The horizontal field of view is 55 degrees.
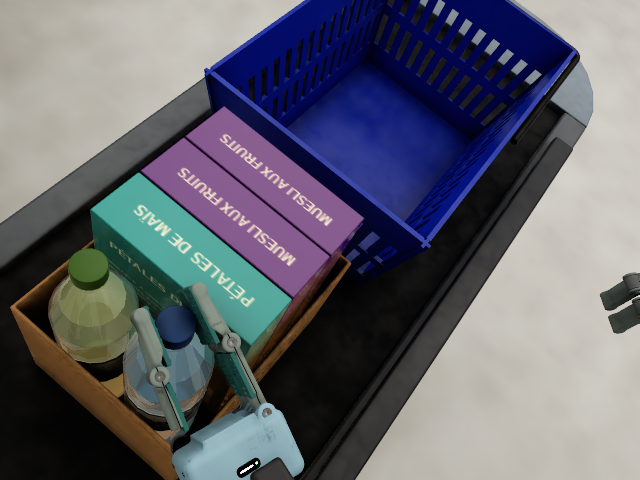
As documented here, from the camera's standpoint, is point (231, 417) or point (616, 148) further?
point (616, 148)

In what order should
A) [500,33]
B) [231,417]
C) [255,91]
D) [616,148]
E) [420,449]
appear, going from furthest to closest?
[616,148] → [420,449] → [500,33] → [255,91] → [231,417]

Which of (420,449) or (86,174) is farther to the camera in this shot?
(420,449)

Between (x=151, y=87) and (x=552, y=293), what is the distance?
152.5 centimetres

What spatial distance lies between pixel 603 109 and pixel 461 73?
1.884 meters

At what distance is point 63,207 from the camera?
816 mm

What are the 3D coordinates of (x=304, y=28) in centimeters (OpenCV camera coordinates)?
(-2.2, -29.3, 84.6)

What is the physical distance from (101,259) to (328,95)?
2.119 feet

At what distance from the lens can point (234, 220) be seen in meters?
0.578

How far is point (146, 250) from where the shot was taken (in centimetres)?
54.1

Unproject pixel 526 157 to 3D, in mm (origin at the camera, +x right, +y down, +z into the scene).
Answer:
(378, -151, 1117)

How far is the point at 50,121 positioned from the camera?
74.01 inches

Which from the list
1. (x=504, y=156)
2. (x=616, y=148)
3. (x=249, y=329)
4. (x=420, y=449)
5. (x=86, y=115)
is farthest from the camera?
(x=616, y=148)

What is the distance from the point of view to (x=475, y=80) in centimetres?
102.6

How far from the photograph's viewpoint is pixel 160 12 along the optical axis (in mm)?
2210

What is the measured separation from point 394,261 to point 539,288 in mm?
1486

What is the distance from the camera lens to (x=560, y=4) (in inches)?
114.38

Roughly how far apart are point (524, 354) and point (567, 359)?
15.6 centimetres

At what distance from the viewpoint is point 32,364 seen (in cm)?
72.9

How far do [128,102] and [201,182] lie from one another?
1542mm

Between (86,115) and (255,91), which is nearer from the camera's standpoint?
(255,91)

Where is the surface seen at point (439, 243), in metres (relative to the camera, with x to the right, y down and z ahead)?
(0.191, 0.006, 0.973)

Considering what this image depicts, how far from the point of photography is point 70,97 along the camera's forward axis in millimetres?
1940
